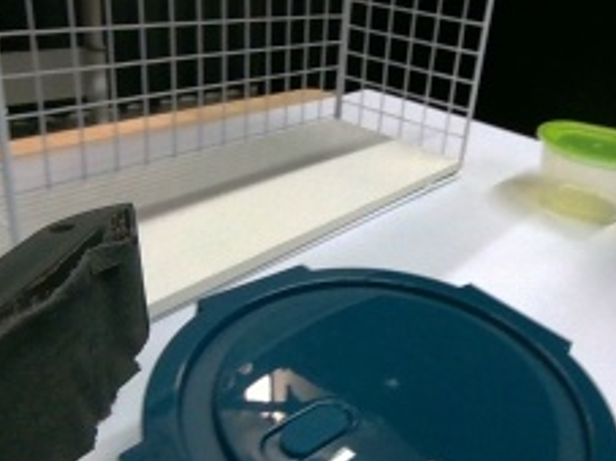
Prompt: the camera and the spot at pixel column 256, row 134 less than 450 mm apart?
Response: nope

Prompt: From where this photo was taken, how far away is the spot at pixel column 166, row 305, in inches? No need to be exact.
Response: 13 in

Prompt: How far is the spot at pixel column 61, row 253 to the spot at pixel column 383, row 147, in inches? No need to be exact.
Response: 19 in

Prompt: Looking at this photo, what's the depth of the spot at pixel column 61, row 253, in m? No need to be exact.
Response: 0.08 m

